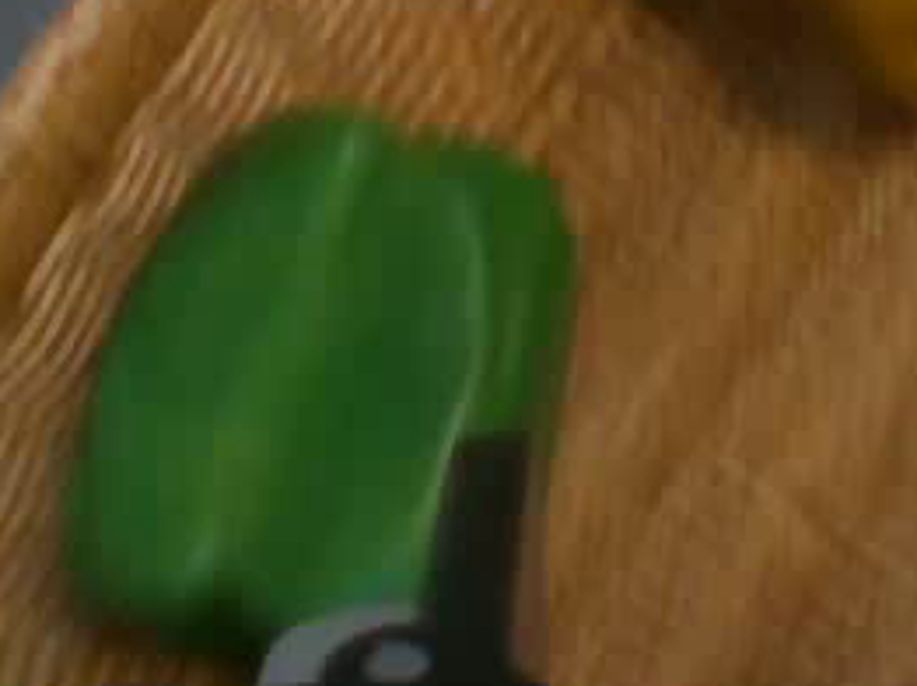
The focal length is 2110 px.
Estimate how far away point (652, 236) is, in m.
0.350
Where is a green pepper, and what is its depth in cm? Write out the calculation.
Position in the image: (309, 372)
Edge pixels: (257, 648), (391, 126)
Size in pixels = sqrt((391 - 257)^2 + (648 - 126)^2) = 539 px
Real size ≈ 7.8 cm
Depth = focal length * real size / size in pixels = 2110 * 7.8 / 539 = 30.5 cm
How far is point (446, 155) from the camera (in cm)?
31.7
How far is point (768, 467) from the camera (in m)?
0.336
